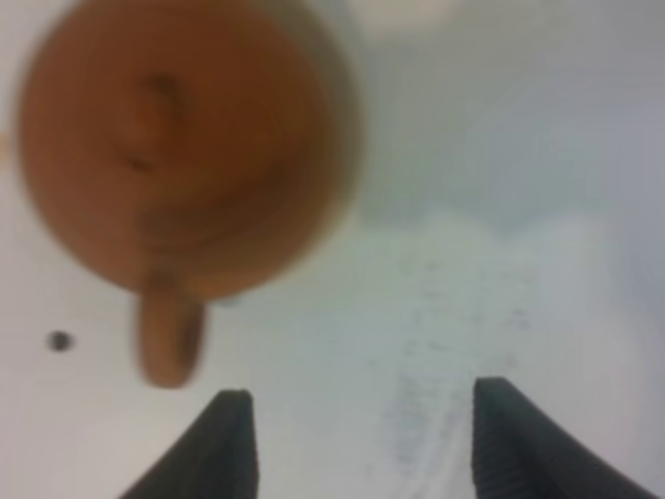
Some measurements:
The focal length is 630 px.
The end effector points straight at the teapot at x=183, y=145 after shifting 0.05 meters left and 0.03 meters up.
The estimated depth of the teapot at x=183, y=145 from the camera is 0.20 meters.
